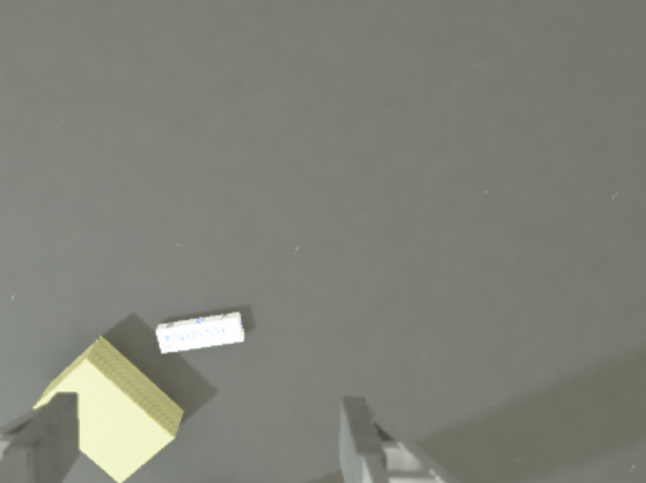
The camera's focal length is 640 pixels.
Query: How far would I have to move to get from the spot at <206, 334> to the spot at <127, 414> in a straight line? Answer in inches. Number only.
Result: 3.1
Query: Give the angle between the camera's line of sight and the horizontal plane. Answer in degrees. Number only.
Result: 71
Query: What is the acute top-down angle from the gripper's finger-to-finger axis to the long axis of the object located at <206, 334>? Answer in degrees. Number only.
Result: 12
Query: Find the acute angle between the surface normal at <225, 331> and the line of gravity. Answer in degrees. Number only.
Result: 0
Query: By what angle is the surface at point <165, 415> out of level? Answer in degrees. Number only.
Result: 89
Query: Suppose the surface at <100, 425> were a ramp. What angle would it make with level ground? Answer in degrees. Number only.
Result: 0
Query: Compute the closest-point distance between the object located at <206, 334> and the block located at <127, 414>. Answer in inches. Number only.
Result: 1.1
